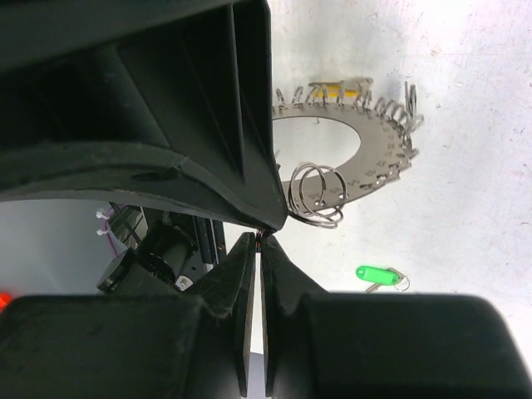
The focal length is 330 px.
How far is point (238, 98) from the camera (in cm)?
8.5
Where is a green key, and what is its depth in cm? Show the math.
Pixel: (368, 273)
Opposite edges: (356, 271), (399, 280)
Span in the image = sqrt((399 - 356)**2 + (280 - 271)**2) = 44 px
Physical span ~ 5.0 cm
Depth = focal length * physical span / span in the image = 330 * 5.0 / 44 = 37.5 cm
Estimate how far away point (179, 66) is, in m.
0.08
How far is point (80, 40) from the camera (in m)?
0.04
